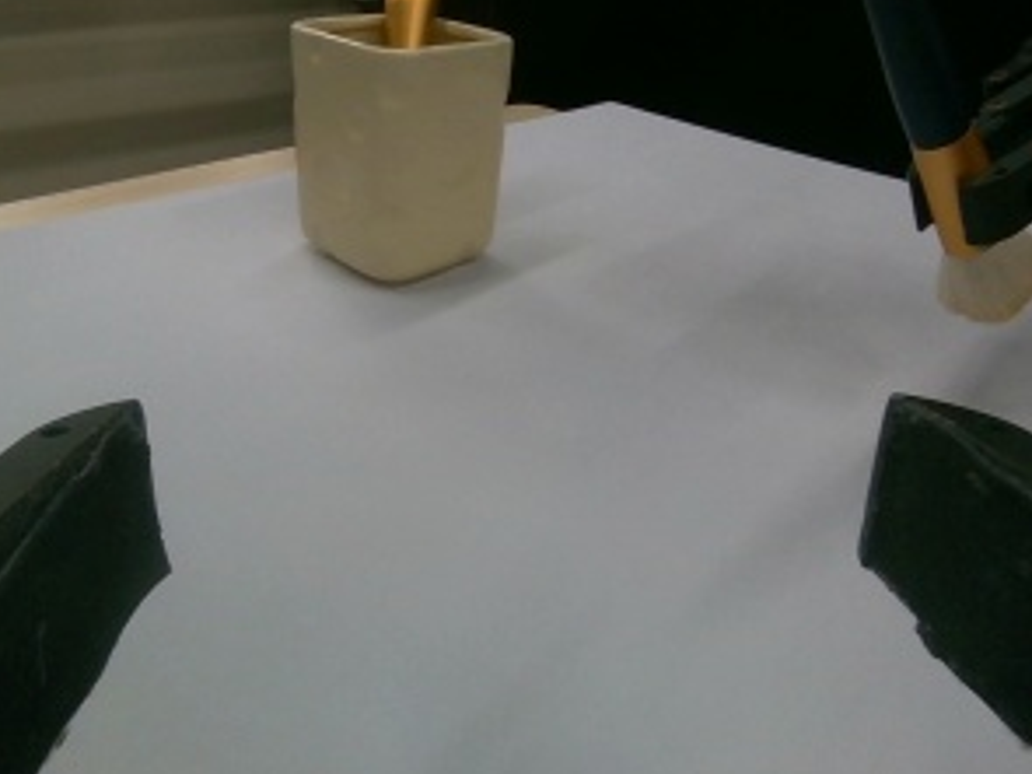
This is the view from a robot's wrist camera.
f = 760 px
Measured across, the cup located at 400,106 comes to 96 mm.
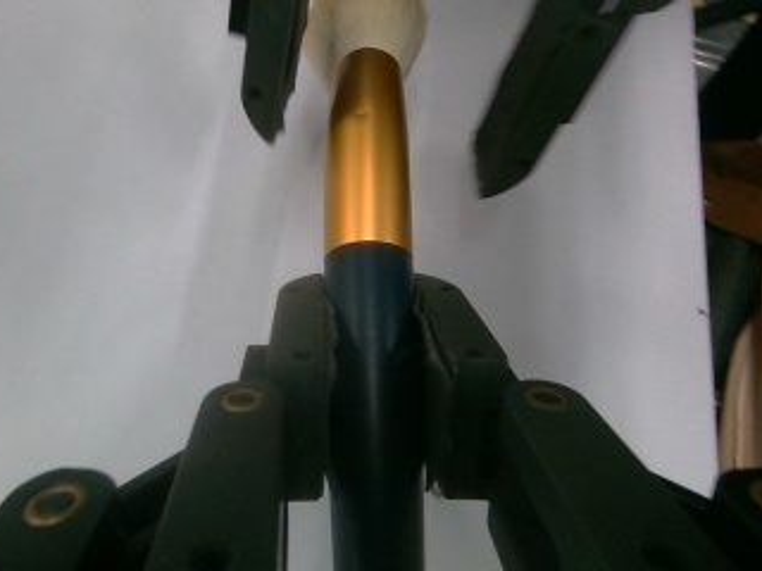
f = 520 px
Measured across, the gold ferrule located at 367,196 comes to 14 mm.
